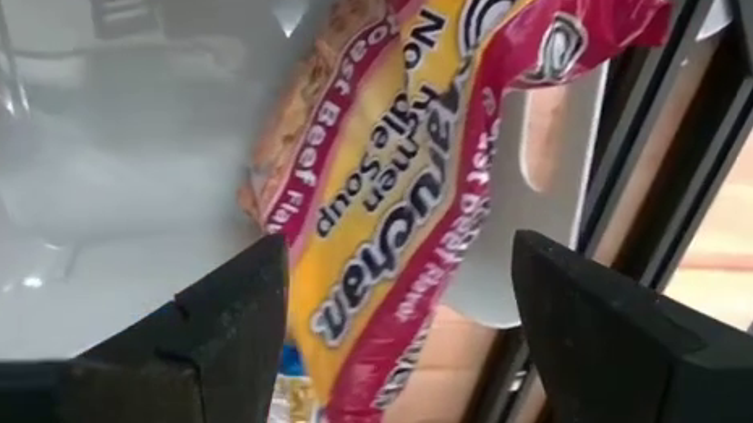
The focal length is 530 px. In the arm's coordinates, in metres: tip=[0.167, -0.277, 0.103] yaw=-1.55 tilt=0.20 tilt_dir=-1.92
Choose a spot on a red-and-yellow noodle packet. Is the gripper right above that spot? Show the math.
Red-and-yellow noodle packet: at (429, 148)
Spot straight below the gripper: (388, 209)
Offset right in the picture ≈ 0.009 m
Offset up in the picture ≈ 0.016 m
Picture right, in the arm's axes = (cos(yaw), sin(yaw)) = (cos(-1.55), sin(-1.55)) = (0.021, -1.000)
Picture up, in the arm's axes = (-sin(yaw), cos(yaw)) = (1.000, 0.021)
Move = offset right × picture right + offset up × picture up = 0.009 × (0.021, -1.000) + 0.016 × (1.000, 0.021) = (0.016, -0.009) m
Goal = tip + move = (0.167, -0.277) + (0.016, -0.009) = (0.183, -0.286) m
Length of the move = √(0.016² + (-0.009)²) = 0.018 m
Lined up (within 0.02 m)? 0.018 < 0.02, so yes
